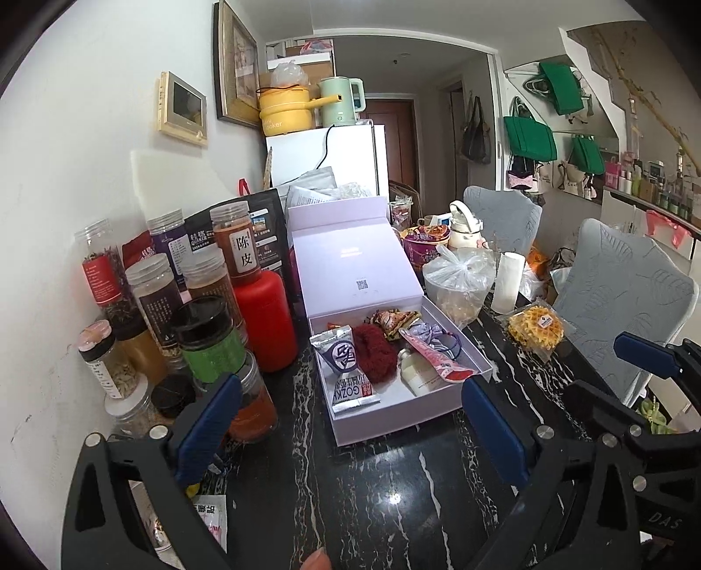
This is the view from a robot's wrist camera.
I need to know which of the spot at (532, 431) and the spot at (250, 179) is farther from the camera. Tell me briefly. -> The spot at (250, 179) is the farther one.
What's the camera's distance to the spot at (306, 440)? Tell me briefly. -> The camera is 31.4 centimeters from the spot at (306, 440).
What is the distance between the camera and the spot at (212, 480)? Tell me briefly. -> It's about 25.2 centimeters away.
